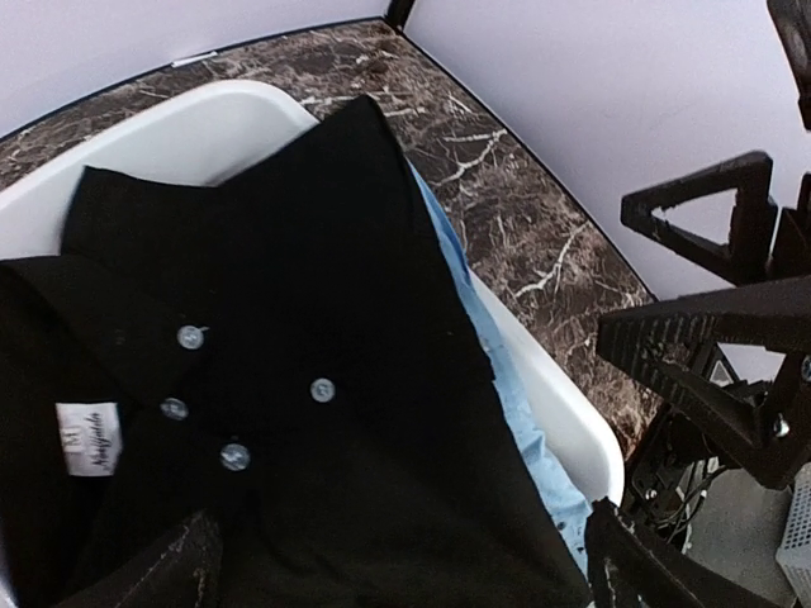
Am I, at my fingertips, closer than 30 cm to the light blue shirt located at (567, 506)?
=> Yes
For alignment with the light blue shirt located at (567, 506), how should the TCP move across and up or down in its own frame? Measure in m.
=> Move the gripper 0.08 m to the right and 0.08 m down.
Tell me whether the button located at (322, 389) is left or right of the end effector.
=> Left, judging by the image.
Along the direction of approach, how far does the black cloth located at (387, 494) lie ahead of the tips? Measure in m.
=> 0.07 m.
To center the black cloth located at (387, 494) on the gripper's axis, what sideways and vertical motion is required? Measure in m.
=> The in-plane displacement from the gripper axis to the black cloth located at (387, 494) amounts to 0.01 m to the left and 0.07 m down.
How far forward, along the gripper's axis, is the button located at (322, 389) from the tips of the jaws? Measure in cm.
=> That'd be 11 cm.
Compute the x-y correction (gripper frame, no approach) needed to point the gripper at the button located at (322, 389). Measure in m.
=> To line the gripper up with the button located at (322, 389) in its own frame, it should move 0.04 m to the left and 0.03 m down.
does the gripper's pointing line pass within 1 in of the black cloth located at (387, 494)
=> No
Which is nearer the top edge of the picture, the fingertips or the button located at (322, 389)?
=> The button located at (322, 389) is nearer the top of the picture than the fingertips.
